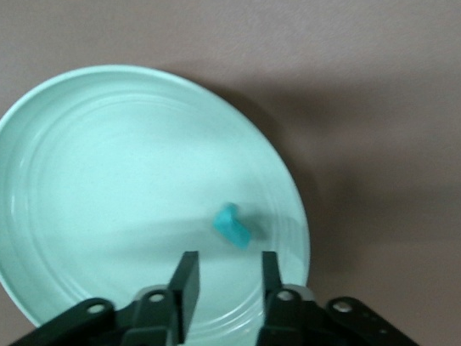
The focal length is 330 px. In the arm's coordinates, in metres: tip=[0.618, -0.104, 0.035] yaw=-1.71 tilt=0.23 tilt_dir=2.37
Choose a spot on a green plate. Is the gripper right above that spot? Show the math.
Green plate: pixel (109, 169)
Going straight down, the gripper lands at: (237, 242)
Error right in the image: about -0.078 m
Error up in the image: about 0.040 m
Image right, in the arm's axes = (cos(yaw), sin(yaw)) = (cos(-1.71), sin(-1.71)) = (-0.139, -0.990)
Image up, in the arm's axes = (-sin(yaw), cos(yaw)) = (0.990, -0.139)
Move = error right * image right + error up * image up = -0.078 * (-0.139, -0.990) + 0.040 * (0.990, -0.139) = (0.050, 0.072) m
Target = tip + move = (0.618, -0.104) + (0.050, 0.072) = (0.668, -0.032) m
Distance to move = sqrt(0.050^2 + 0.072^2) = 0.088 m
Lined up (within 0.02 m)? 0.088 >= 0.02, so no
